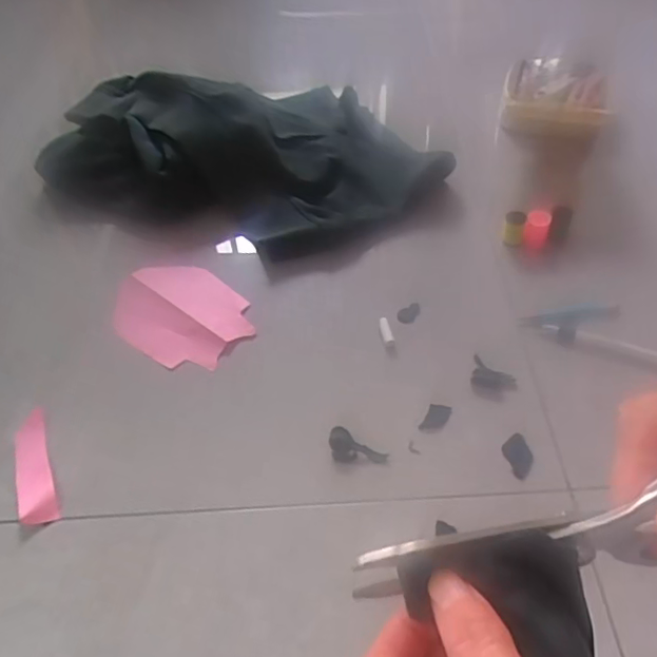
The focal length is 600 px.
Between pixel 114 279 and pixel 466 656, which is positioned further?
pixel 114 279

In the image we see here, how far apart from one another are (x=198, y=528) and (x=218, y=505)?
2.2cm

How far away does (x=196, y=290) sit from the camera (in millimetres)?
586

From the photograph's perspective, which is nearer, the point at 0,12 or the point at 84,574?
the point at 84,574

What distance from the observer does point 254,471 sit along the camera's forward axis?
0.465 m

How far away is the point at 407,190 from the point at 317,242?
135mm

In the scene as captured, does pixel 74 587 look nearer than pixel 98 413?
Yes

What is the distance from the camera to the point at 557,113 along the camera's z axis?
71.8 centimetres

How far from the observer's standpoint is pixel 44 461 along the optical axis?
0.473 metres

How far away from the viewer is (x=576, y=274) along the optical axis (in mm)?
580

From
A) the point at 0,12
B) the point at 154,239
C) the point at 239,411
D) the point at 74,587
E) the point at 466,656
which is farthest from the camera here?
the point at 0,12

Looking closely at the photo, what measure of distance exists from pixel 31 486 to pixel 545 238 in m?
0.508

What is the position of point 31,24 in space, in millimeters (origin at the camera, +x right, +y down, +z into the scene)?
(-669, -684, 1366)

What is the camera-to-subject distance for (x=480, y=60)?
1250 millimetres

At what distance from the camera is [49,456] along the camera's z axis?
47.7cm

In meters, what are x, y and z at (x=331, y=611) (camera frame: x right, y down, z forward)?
(0.002, 0.183, 0.390)

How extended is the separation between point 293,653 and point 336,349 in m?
0.246

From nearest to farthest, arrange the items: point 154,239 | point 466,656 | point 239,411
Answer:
point 466,656
point 239,411
point 154,239

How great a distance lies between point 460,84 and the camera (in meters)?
1.329

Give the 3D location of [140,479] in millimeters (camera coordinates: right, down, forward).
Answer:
(-145, 117, 468)

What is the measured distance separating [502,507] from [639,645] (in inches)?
4.48

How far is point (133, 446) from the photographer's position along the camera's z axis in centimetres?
48.8

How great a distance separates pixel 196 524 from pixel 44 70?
1.396 meters
